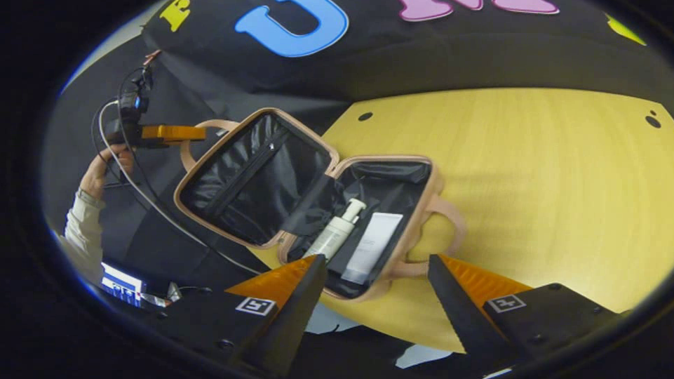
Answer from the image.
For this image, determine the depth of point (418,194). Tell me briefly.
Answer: Point (418,194) sits about 36.1 cm away.
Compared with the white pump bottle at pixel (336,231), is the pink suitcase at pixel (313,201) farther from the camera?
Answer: Yes
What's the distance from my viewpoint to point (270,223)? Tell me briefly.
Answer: It's roughly 45.0 cm from the lens.
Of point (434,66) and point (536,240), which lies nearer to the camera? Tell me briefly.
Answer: Point (536,240) sits closer.
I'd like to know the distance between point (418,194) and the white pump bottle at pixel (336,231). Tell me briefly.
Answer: Straight line: 16.7 cm.
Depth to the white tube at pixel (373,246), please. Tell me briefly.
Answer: Roughly 34.5 cm.
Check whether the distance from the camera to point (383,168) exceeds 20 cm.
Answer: Yes
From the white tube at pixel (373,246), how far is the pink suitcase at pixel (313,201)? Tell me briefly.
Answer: They're about 17.4 cm apart.
